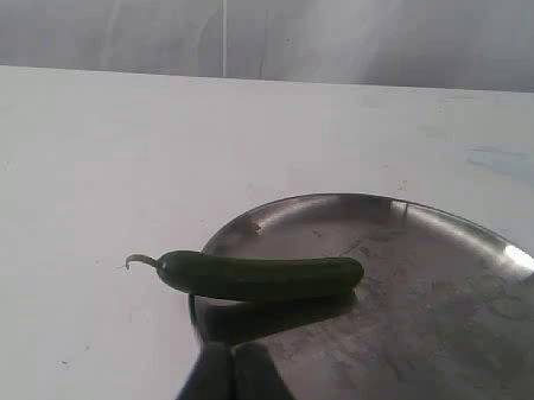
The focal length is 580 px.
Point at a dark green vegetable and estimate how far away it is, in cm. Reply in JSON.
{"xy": [188, 271], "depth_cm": 34.6}
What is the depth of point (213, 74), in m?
0.775
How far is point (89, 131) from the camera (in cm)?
57.2
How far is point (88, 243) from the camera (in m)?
0.418
